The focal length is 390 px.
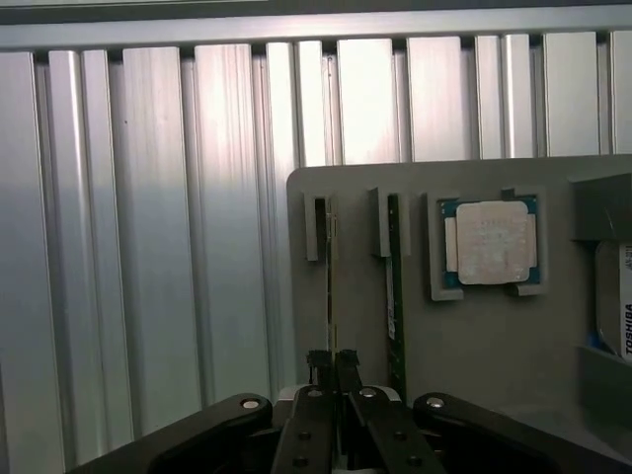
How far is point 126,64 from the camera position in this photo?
0.216 meters

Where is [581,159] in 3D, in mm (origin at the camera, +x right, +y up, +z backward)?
(150, 46, -216)

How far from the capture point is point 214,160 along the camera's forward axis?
21.9cm

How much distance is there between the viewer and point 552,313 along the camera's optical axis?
8.54 inches

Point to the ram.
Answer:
(332, 272)

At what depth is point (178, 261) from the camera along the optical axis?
219 millimetres

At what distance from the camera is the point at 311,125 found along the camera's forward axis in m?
0.220

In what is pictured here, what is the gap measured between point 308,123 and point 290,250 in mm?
72

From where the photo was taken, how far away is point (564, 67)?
224 mm

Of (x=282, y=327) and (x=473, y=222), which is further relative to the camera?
(x=282, y=327)

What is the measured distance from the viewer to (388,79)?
0.221 metres

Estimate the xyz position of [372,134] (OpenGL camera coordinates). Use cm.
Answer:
(3.3, 6.1, -22.1)

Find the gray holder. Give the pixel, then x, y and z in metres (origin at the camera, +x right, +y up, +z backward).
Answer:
[474,341], at (0.089, -0.055, -0.216)

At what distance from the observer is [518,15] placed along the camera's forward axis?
0.223 metres

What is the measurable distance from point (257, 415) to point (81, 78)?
0.215m

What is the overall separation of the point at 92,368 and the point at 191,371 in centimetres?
5.6

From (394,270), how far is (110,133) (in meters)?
0.173
